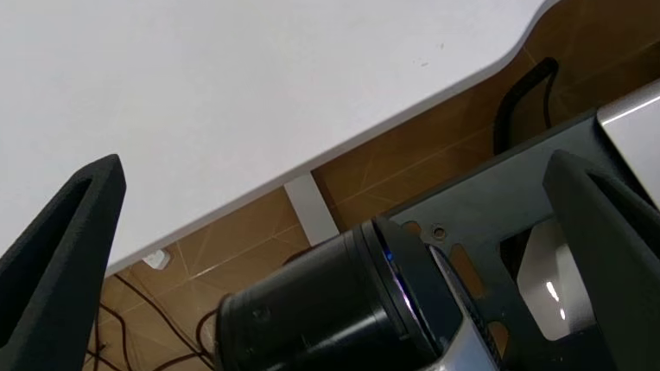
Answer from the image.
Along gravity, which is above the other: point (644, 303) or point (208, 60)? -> It's point (644, 303).
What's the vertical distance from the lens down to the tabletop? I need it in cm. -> The camera is at 34.0 centimetres.
